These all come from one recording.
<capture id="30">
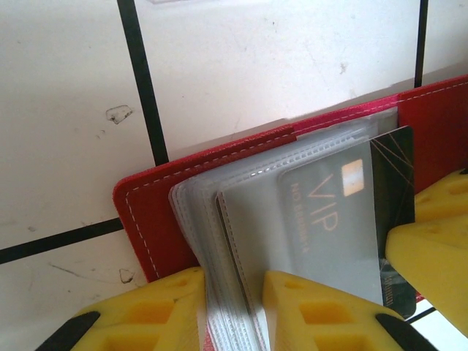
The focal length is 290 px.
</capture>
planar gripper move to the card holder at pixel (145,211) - 2.6 centimeters left, 2.8 centimeters up.
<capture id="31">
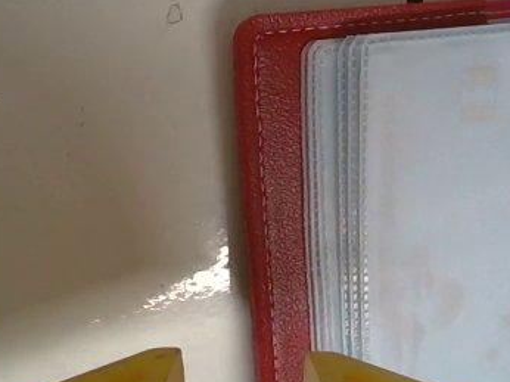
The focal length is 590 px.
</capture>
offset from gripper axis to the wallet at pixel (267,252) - 0.5 centimeters right, 0.4 centimeters up.
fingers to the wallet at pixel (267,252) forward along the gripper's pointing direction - 2.9 centimeters.
